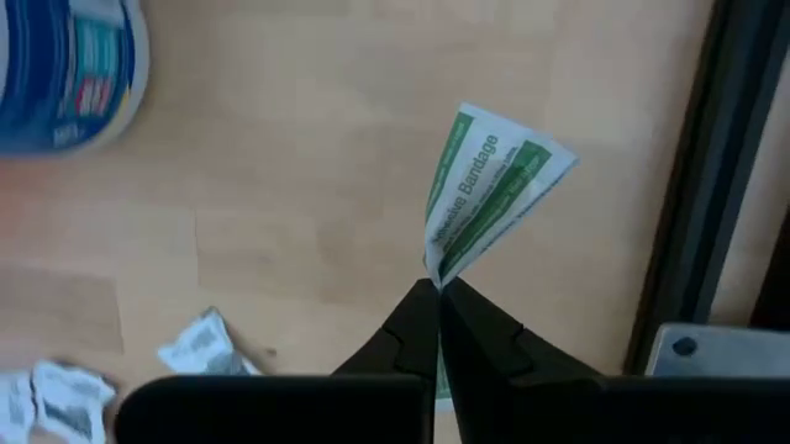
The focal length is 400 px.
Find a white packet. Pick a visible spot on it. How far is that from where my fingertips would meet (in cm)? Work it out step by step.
Where the fingertips would meet: pixel (434, 292), depth ≈ 10.9 cm
White packet: pixel (75, 394), depth ≈ 24.6 cm
Forward = object depth - fingertip depth = 24.6 - 10.9 = 13.7 cm
Right of the fingertips ≈ -20.9 cm
Down from the fingertips ≈ 8.7 cm
Total distance = sqrt(forward^2 + right^2 + down^2) = sqrt(13.7^2 + (-20.9)^2 + 8.7^2) = 26.5 cm
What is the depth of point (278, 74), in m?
0.187
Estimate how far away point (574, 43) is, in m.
0.169
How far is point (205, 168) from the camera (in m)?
0.203
